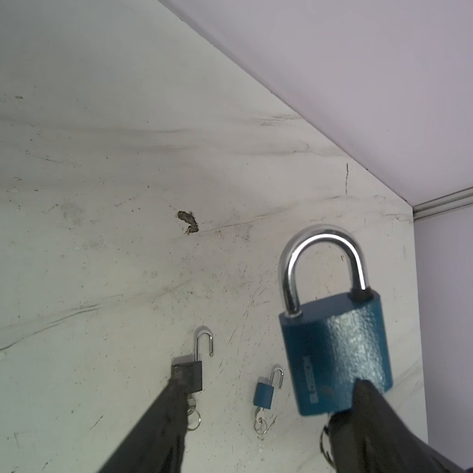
Q: The shackle at (360, 288) sits toward which compass direction, west or east, if this photo was taken with the camera level and looking north?
A: east
Q: If this picture were projected onto a screen, which side would the shackle at (360, 288) be on for the audience in front: left or right?
A: right
